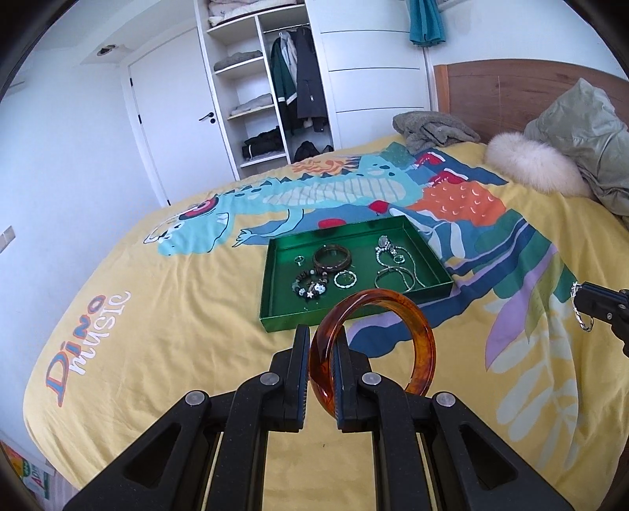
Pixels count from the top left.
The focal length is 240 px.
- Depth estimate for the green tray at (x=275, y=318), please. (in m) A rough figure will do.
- roughly 0.34 m
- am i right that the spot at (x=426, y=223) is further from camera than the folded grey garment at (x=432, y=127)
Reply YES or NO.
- NO
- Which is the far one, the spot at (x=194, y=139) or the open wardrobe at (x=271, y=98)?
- the spot at (x=194, y=139)
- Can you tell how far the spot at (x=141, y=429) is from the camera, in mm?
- roughly 224 mm
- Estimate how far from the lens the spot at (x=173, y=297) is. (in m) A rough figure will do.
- roughly 0.46 m
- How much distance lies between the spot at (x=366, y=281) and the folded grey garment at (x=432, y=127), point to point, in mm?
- roughly 716 mm
